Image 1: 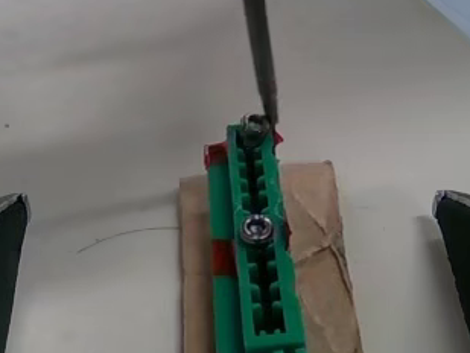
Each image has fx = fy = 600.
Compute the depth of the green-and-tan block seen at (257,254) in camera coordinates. 9.4 centimeters
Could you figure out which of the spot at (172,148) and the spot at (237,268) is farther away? the spot at (172,148)
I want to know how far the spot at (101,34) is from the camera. 16.5 centimeters
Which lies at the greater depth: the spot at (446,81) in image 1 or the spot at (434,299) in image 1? the spot at (446,81) in image 1
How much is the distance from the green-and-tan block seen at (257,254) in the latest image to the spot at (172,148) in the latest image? 4.3 centimeters
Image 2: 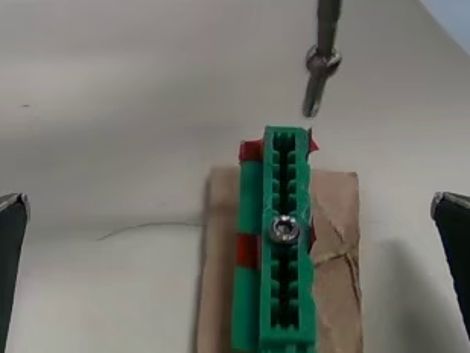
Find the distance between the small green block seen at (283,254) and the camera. 10.0 centimeters
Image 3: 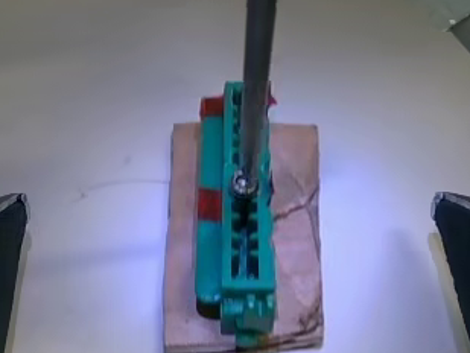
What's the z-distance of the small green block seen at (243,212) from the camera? 10.0 centimeters
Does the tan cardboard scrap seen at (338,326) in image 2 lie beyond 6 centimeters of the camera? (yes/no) yes
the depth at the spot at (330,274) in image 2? 11.0 centimeters
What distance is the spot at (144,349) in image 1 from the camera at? 10.0 centimeters
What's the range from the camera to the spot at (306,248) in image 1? 10.6 centimeters
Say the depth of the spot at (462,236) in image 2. 9.2 centimeters
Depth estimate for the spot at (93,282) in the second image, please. 11.1 centimeters
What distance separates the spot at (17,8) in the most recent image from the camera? 15.3 centimeters
